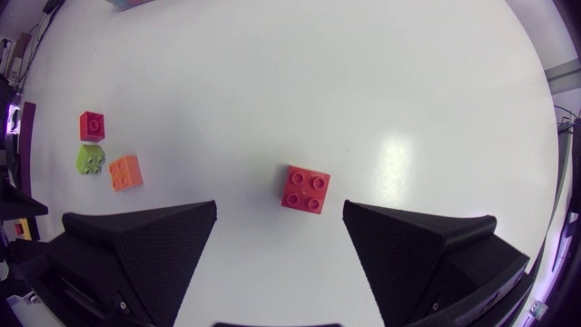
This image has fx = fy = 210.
> Can you tell me which is farther away, the spot at pixel column 167, row 189 or the red brick seen at column 305, row 189?
the spot at pixel column 167, row 189
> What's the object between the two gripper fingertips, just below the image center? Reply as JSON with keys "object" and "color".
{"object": "toy building brick", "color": "red"}
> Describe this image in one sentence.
A wrist or gripper camera looks down on a round white table with a few colored toy bricks on it, with two black gripper fingers at the bottom of the frame.
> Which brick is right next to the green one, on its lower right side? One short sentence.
The orange brick is next to the green brick.
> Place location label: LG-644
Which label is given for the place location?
LG-644
> Estimate how far from the lens the spot at pixel column 317, row 281 is. A rough figure will do. Spell it out.
seventeen centimetres
> How far is the spot at pixel column 308, row 305 from where the picture was taken? A rough figure will do. Spell it out.
seventeen centimetres
